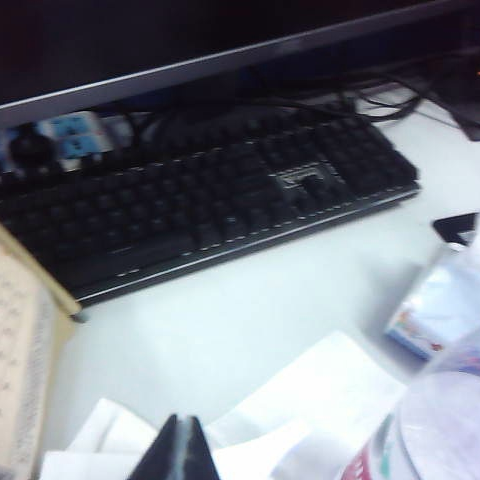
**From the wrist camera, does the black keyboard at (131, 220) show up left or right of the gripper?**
That's left.

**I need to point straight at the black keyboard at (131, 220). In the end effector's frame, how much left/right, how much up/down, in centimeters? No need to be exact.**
It's 7 centimeters to the left and 9 centimeters down.

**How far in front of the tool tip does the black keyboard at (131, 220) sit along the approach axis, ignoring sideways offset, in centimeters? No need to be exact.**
27 centimeters in the pointing direction.

